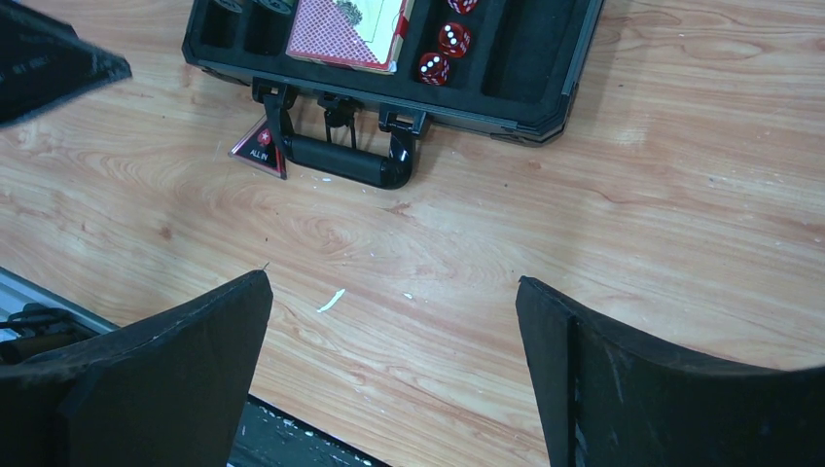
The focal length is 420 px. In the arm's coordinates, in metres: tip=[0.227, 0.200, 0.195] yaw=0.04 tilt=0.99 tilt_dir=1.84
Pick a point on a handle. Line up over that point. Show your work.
Handle: at (382, 172)
Going straight down, the gripper lands at: (482, 271)
Error right in the image ~ -0.072 m
Error up in the image ~ 0.077 m
Image right, in the arm's axes = (cos(yaw), sin(yaw)) = (cos(0.04), sin(0.04)) = (0.999, 0.040)
Image up, in the arm's axes = (-sin(yaw), cos(yaw)) = (-0.040, 0.999)
Move = error right * image right + error up * image up = -0.072 * (0.999, 0.040) + 0.077 * (-0.040, 0.999) = (-0.075, 0.074) m
Target = tip + move = (0.227, 0.200) + (-0.075, 0.074) = (0.152, 0.274) m
Distance to move = sqrt((-0.075)**2 + 0.074**2) = 0.105 m
Lined up before the move (within 0.02 m)? 0.105 >= 0.02, so no
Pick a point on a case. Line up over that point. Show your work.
Case: at (505, 97)
Going straight down, the gripper lands at: (482, 271)
Error right in the image ~ 0.025 m
Error up in the image ~ 0.120 m
Image right, in the arm's axes = (cos(yaw), sin(yaw)) = (cos(0.04), sin(0.04)) = (0.999, 0.040)
Image up, in the arm's axes = (-sin(yaw), cos(yaw)) = (-0.040, 0.999)
Move = error right * image right + error up * image up = 0.025 * (0.999, 0.040) + 0.120 * (-0.040, 0.999) = (0.020, 0.121) m
Target = tip + move = (0.227, 0.200) + (0.020, 0.121) = (0.247, 0.321) m
Distance to move = sqrt(0.020**2 + 0.121**2) = 0.123 m
Lined up before the move (within 0.02 m)? 0.123 >= 0.02, so no
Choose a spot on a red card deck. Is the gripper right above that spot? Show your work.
Red card deck: at (347, 31)
Going straight down, the gripper lands at: (482, 271)
Error right in the image ~ -0.081 m
Error up in the image ~ 0.173 m
Image right, in the arm's axes = (cos(yaw), sin(yaw)) = (cos(0.04), sin(0.04)) = (0.999, 0.040)
Image up, in the arm's axes = (-sin(yaw), cos(yaw)) = (-0.040, 0.999)
Move = error right * image right + error up * image up = -0.081 * (0.999, 0.040) + 0.173 * (-0.040, 0.999) = (-0.088, 0.170) m
Target = tip + move = (0.227, 0.200) + (-0.088, 0.170) = (0.139, 0.370) m
Distance to move = sqrt((-0.088)**2 + 0.170**2) = 0.191 m
Lined up (within 0.02 m)? 0.191 >= 0.02, so no
